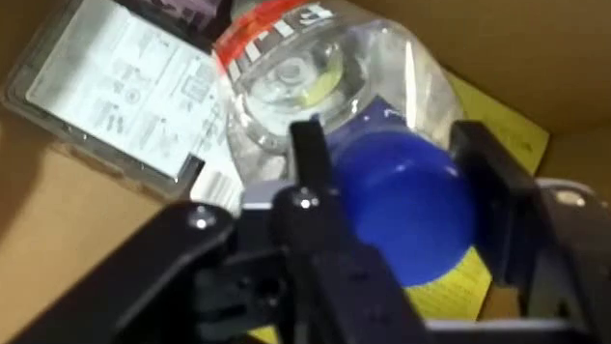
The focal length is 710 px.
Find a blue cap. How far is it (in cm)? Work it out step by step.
Pixel: (405, 198)
Endpoints: (373, 131), (444, 274)
Size in the image = sqrt((444 - 373)^2 + (274 - 131)^2) = 160 px
Physical size: about 3.5 cm
Distance from the camera = focal length * physical size / size in the image = 710 * 3.5 / 160 = 15.5 cm
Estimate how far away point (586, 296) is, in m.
0.09
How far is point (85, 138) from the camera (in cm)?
42.4
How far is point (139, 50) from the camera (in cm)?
43.9
